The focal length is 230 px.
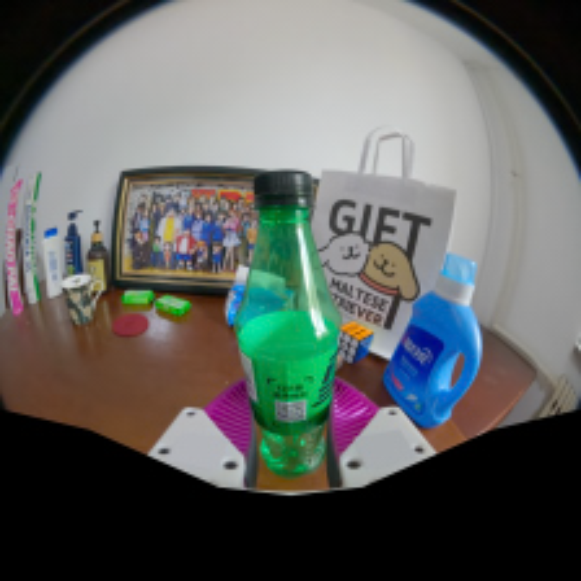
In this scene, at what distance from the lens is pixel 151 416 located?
0.21 metres

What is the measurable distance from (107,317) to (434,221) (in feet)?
2.27

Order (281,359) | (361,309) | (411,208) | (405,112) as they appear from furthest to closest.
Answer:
1. (405,112)
2. (361,309)
3. (411,208)
4. (281,359)

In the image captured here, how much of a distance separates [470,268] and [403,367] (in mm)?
175

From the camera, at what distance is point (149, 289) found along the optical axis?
0.55m

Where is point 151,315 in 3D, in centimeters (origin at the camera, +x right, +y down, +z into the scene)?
(-31.9, 5.8, 44.8)

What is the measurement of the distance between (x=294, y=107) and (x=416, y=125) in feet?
1.64

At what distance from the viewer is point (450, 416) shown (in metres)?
0.23

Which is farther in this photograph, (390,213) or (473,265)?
(390,213)

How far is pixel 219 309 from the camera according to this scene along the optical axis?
20.93 inches

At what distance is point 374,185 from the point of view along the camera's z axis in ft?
1.27

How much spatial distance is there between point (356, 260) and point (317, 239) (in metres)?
0.11

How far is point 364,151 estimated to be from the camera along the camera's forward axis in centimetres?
37.8

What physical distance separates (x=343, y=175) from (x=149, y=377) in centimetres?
52.5

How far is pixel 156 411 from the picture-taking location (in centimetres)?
22.5

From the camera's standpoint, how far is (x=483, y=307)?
0.86m

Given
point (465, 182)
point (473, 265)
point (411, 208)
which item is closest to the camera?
point (473, 265)

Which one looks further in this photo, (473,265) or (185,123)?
(185,123)

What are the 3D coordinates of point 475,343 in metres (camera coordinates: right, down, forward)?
(0.234, 0.068, 0.206)

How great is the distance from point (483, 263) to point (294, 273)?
131.7cm

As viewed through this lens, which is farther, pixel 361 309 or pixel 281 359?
pixel 361 309

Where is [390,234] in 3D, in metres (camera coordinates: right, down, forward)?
(0.183, -0.101, 0.382)

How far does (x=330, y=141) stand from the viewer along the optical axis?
1.960ft
